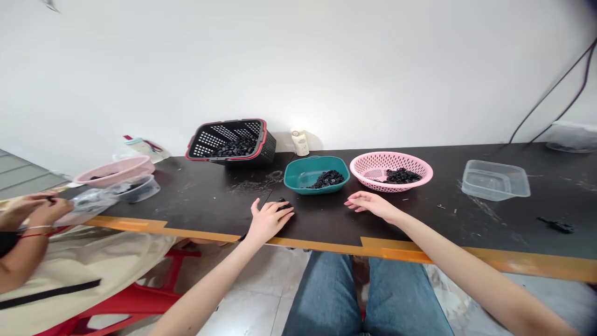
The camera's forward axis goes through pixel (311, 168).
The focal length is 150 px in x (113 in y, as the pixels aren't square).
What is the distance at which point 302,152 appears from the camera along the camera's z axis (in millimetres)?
761

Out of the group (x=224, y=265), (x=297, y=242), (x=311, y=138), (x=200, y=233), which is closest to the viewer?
(x=224, y=265)

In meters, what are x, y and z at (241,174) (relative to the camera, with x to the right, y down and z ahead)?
(-0.333, 0.038, 0.699)

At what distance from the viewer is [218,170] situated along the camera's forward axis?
2.551 ft

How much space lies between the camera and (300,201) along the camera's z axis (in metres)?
0.495

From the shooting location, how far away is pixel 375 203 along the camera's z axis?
0.355 meters

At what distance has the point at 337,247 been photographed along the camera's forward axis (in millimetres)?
349

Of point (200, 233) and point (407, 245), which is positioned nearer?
point (407, 245)

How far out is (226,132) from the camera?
0.747m

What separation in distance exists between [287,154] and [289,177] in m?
0.333

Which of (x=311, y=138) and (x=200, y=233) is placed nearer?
(x=200, y=233)

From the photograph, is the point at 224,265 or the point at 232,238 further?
the point at 232,238

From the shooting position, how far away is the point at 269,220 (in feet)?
1.183

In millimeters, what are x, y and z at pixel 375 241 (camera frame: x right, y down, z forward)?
(147, 223, 340)

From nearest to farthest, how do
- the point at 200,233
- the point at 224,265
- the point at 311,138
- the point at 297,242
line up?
the point at 224,265 → the point at 297,242 → the point at 200,233 → the point at 311,138

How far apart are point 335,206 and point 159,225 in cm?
59.7

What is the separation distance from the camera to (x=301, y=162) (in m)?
0.580

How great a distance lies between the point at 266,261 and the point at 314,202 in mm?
859

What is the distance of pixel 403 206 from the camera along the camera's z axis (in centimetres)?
42.3

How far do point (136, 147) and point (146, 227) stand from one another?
85.6 centimetres

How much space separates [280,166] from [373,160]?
418mm

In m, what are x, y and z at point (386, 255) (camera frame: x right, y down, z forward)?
(0.163, 0.249, 0.318)

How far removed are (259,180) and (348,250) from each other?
0.463 metres
